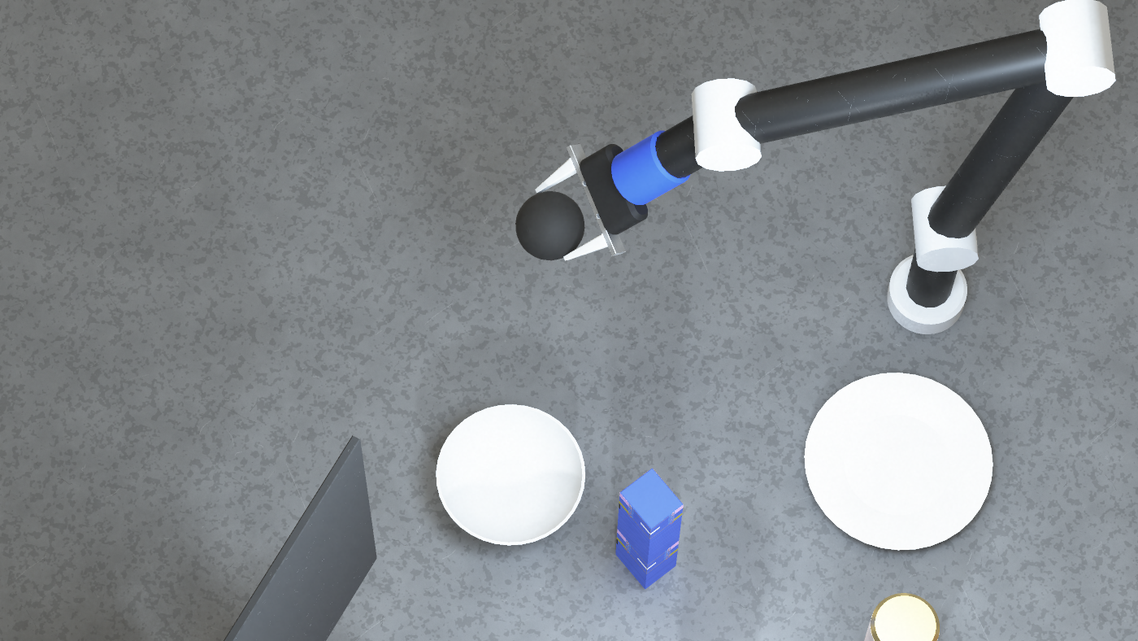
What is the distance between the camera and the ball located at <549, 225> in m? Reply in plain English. I'd estimate 3.23m.
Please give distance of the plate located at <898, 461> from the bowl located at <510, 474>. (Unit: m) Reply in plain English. The distance is about 0.39m.
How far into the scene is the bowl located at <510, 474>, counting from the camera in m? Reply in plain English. That's 3.40m.
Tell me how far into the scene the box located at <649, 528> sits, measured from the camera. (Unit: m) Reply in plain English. Its depth is about 3.19m.
